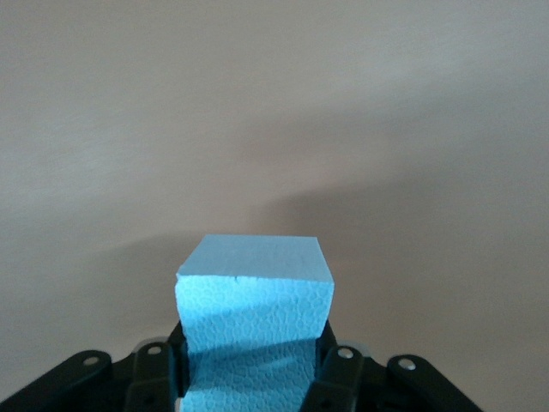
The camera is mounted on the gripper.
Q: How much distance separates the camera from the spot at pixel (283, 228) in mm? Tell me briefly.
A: I'd say 284 mm.
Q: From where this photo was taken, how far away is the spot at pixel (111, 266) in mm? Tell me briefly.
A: Somewhere near 272 mm.
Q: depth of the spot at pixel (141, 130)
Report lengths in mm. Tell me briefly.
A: The depth is 255 mm.
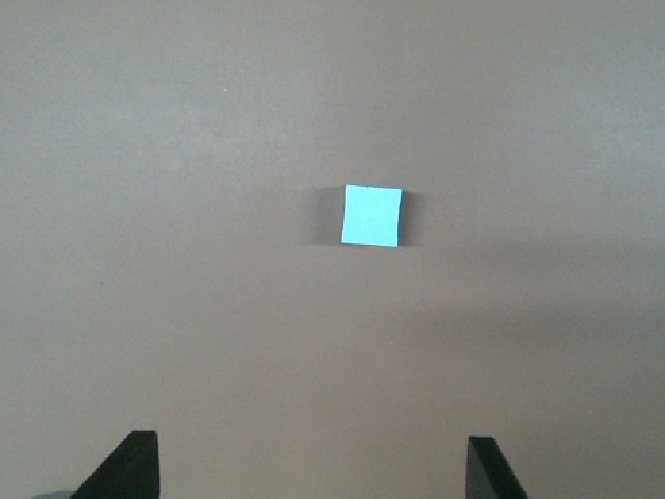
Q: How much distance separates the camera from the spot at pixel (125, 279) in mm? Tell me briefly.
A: I'd say 636 mm.
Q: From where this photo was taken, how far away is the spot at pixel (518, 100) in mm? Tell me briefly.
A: Somewhere near 585 mm.
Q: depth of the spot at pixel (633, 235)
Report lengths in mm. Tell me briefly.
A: The depth is 595 mm.
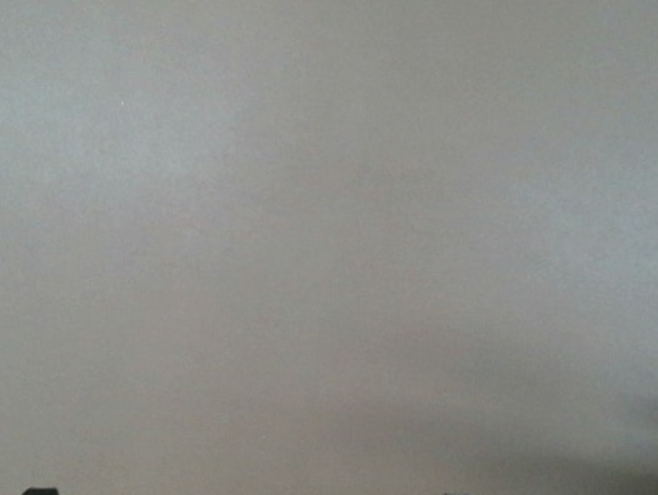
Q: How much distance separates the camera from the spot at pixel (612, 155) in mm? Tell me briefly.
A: I'd say 638 mm.
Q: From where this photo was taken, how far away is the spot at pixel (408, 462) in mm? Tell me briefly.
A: Somewhere near 634 mm.
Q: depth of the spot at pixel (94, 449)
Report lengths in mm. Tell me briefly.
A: The depth is 620 mm.
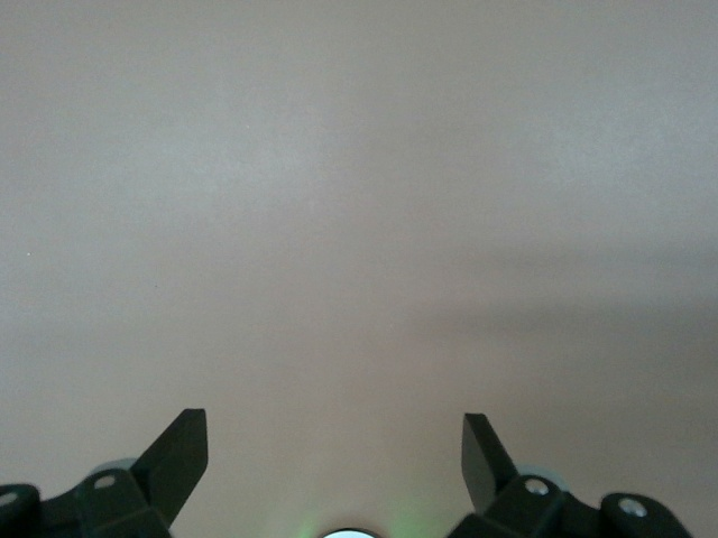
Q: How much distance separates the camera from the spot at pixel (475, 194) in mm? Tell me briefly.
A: I'd say 613 mm.
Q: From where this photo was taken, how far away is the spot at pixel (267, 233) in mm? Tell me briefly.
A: Somewhere near 633 mm.
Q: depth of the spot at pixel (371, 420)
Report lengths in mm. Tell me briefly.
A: The depth is 672 mm.
